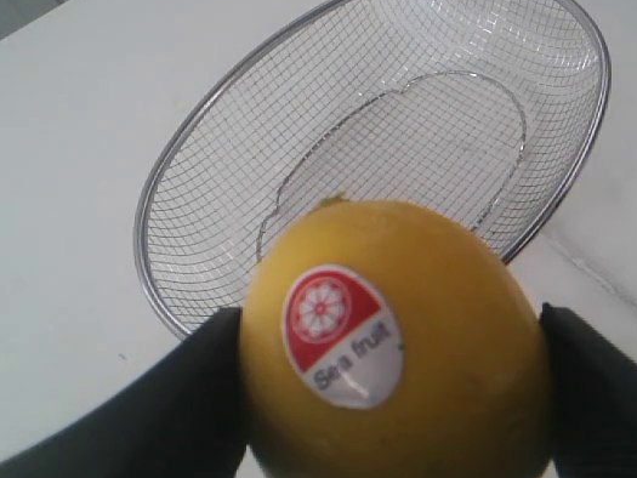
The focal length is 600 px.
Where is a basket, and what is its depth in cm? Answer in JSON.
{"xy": [603, 85], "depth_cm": 33.3}
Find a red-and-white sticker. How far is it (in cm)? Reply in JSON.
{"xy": [342, 333], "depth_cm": 9.2}
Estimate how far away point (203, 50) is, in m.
0.509
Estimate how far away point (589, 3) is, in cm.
47.3
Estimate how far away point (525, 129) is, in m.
0.403
